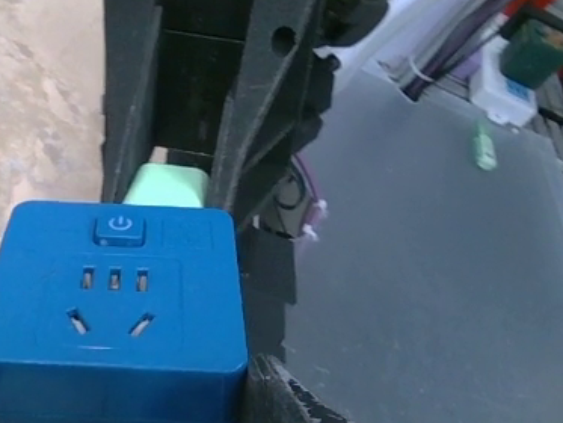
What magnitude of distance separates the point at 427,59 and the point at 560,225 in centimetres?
25.9

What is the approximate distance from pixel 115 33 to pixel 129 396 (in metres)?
0.13

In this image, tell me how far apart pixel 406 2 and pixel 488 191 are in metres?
0.40

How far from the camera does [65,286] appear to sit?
13.5cm

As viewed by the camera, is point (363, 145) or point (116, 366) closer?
point (116, 366)

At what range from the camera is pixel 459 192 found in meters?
0.78

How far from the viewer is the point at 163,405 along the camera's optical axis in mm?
130

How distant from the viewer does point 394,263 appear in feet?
2.11

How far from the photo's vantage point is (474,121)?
0.90 m

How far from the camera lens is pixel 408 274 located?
0.65 m

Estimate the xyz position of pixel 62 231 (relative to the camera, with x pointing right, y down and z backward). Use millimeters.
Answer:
(-52, 5, -148)

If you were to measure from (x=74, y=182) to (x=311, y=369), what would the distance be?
0.776 feet

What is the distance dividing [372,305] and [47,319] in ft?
1.59

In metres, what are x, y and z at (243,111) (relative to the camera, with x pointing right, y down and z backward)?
(-0.013, -0.031, -0.209)

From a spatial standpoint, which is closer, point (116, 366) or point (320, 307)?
point (116, 366)

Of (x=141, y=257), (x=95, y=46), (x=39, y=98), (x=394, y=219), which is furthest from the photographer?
(x=394, y=219)

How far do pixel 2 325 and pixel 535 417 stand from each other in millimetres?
600

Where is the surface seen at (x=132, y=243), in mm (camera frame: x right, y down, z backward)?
(-35, 8, -148)

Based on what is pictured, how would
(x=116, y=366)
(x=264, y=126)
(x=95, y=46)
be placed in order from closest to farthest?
(x=116, y=366), (x=264, y=126), (x=95, y=46)

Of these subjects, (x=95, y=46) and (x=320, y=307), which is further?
(x=95, y=46)

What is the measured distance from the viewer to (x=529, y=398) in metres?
0.64

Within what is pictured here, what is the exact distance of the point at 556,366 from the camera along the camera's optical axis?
2.264 feet

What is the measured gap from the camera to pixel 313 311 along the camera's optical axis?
54.8cm
